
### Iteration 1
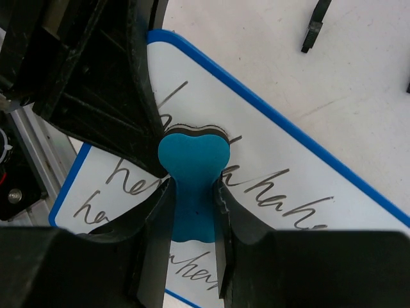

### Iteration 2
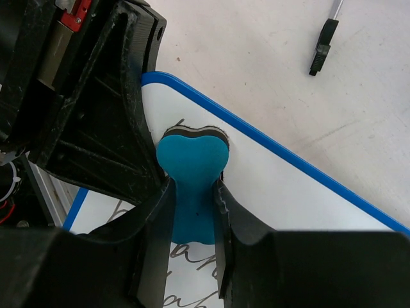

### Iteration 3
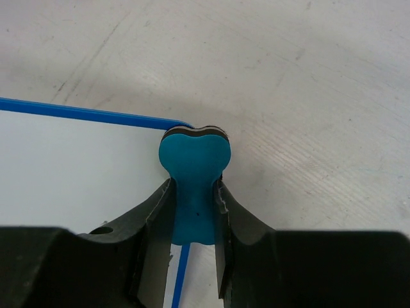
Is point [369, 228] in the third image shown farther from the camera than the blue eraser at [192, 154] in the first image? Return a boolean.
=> True
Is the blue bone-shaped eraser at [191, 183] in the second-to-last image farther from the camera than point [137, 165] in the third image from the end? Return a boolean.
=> False

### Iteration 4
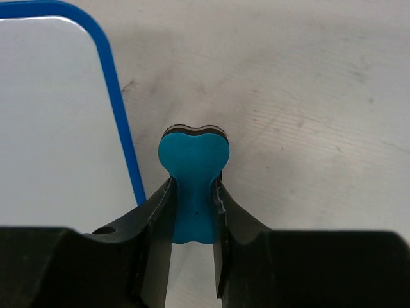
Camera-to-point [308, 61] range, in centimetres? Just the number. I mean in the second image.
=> 33.5
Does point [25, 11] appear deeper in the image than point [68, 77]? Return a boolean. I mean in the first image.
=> False
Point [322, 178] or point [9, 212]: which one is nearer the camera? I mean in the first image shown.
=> point [322, 178]
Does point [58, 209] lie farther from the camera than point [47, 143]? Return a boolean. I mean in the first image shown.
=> False
